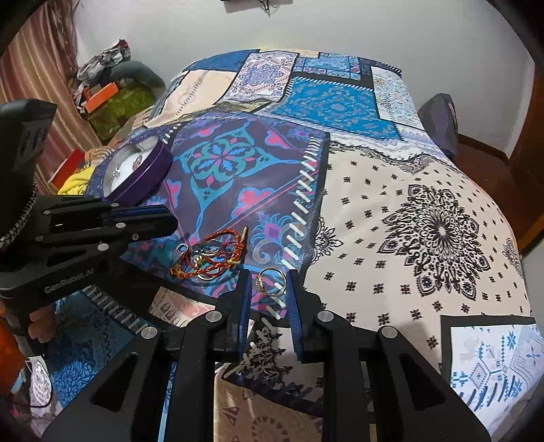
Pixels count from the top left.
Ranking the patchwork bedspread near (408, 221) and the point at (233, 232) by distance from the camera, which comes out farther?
That's the point at (233, 232).
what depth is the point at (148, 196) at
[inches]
It's 8.8 in away.
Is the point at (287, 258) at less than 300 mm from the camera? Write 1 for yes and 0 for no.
1
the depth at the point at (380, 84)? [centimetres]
It's 41.9 cm away.
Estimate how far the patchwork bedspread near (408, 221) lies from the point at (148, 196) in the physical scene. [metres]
I'd say 0.262 m.
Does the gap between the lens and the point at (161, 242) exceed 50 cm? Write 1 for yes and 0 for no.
0
